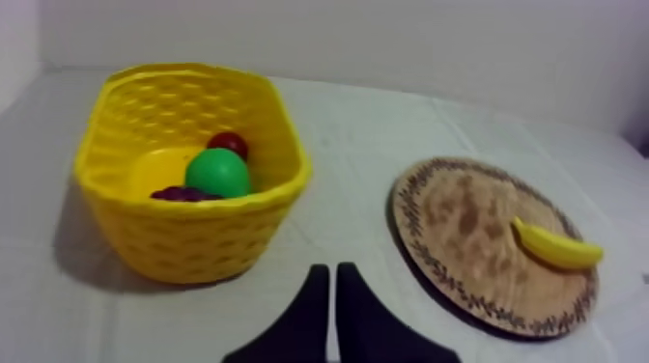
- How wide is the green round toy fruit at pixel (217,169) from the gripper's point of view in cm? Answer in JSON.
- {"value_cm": 6.0}
